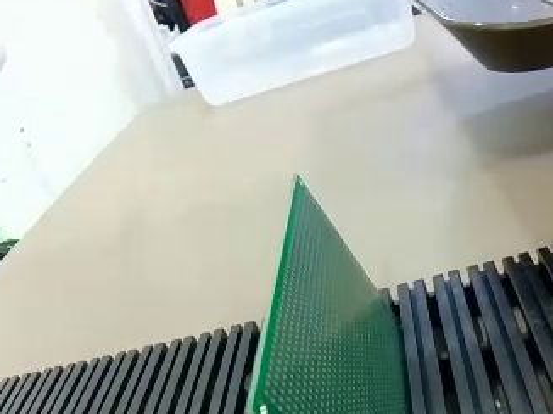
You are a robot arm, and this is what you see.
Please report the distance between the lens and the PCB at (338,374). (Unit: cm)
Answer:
It's 16.2cm away.
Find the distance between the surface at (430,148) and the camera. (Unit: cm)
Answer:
Estimated at 44.7cm.
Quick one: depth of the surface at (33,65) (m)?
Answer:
That's 1.970m.
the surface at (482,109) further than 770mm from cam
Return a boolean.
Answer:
false
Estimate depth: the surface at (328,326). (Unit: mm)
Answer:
174mm.
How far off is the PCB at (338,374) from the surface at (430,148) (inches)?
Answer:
Around 12.4in.
